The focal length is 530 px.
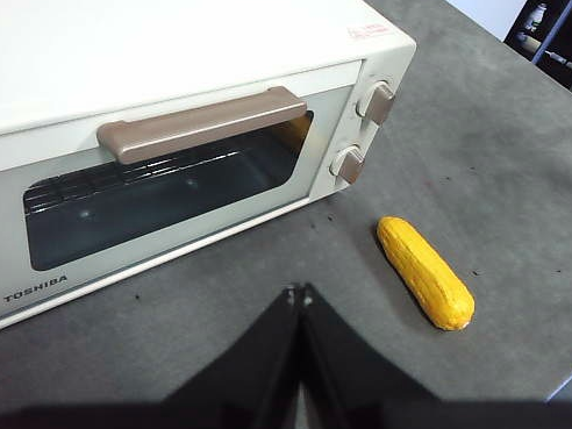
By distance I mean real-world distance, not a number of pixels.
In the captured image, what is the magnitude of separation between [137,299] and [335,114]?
226 millimetres

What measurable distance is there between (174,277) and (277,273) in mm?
93

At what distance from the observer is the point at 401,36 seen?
0.433 metres

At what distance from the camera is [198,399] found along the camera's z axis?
0.264 feet

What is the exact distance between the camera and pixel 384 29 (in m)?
0.434

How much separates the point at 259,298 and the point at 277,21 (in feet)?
0.767

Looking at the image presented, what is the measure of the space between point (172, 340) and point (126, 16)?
243 mm

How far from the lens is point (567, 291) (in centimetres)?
58.3

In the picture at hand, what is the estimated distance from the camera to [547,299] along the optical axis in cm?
56.6

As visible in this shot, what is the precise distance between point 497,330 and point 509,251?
0.395 feet

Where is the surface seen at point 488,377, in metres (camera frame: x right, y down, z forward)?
(0.183, 0.147, 0.479)

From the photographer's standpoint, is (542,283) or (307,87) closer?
(307,87)

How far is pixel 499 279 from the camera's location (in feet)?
1.859

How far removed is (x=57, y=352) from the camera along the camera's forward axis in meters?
0.396

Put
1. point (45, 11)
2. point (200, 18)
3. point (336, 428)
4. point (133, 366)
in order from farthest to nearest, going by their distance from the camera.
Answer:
1. point (133, 366)
2. point (200, 18)
3. point (45, 11)
4. point (336, 428)

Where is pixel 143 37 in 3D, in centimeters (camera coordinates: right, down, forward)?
(-9.2, -11.4, 34.0)

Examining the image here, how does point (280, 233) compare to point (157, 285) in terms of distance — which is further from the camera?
point (280, 233)

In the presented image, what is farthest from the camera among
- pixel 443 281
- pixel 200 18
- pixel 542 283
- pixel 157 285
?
pixel 542 283

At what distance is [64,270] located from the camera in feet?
1.225

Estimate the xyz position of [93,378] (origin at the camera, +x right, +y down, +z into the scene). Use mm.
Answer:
(-138, 118, 390)

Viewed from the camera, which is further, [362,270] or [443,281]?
[362,270]

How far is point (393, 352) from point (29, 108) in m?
0.348

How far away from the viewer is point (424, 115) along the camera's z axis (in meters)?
0.751
